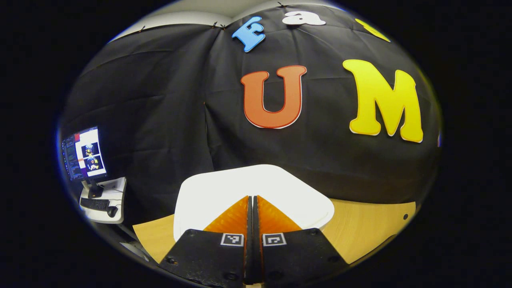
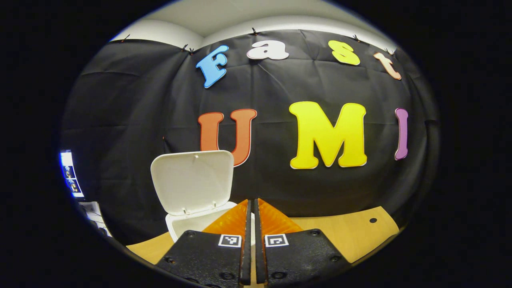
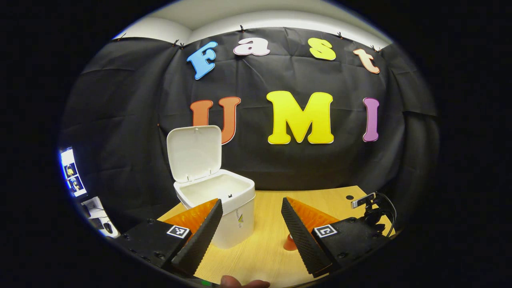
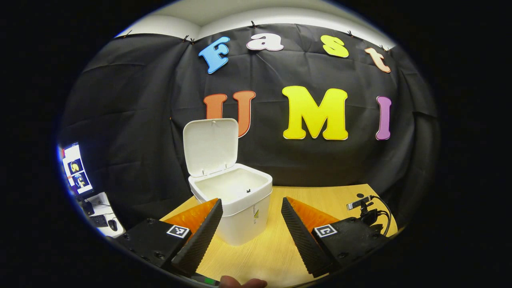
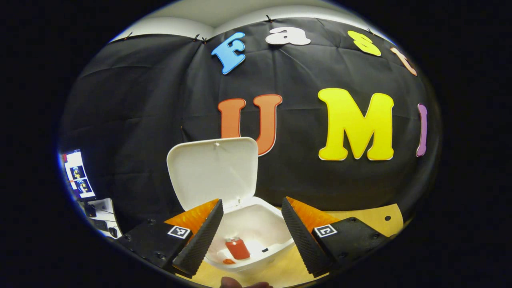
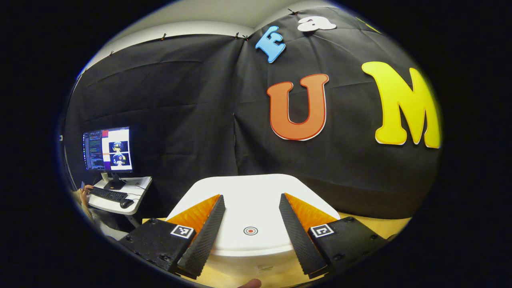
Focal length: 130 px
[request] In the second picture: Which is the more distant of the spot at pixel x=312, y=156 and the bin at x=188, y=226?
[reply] the spot at pixel x=312, y=156
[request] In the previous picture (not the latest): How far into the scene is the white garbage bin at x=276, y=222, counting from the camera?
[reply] about 0.258 metres
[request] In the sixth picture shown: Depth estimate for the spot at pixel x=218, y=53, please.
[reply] about 0.647 metres
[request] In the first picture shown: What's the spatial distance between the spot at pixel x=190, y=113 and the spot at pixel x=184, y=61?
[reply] about 0.403 metres
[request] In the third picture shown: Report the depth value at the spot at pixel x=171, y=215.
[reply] about 0.449 metres
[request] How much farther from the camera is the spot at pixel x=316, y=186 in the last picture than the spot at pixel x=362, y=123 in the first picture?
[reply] 0.147 metres
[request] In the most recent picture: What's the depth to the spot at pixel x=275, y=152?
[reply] about 0.588 metres
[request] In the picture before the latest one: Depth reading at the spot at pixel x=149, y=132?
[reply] about 0.520 metres
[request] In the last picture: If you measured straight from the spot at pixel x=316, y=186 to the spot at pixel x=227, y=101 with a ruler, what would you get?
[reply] about 0.722 metres
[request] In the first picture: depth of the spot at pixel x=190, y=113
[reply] about 0.648 metres
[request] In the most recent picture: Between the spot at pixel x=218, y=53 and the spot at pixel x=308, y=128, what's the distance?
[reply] about 0.849 metres
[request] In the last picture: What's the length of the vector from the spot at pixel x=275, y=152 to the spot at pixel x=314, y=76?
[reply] about 0.412 metres
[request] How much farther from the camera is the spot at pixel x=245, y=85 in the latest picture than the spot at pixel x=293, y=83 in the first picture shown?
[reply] 0.288 metres
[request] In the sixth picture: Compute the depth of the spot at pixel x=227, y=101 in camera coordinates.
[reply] about 0.742 metres
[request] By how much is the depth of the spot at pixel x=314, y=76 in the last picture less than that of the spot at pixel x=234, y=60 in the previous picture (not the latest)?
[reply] 0.139 metres
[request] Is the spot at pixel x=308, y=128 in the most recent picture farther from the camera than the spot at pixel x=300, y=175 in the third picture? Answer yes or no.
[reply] no
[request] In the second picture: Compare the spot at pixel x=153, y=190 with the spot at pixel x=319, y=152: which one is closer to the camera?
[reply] the spot at pixel x=319, y=152
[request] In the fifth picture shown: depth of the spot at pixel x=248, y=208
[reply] about 0.300 metres
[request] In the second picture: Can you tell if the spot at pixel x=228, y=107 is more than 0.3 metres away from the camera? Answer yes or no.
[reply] yes
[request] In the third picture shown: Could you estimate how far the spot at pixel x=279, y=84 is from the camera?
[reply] about 0.583 metres
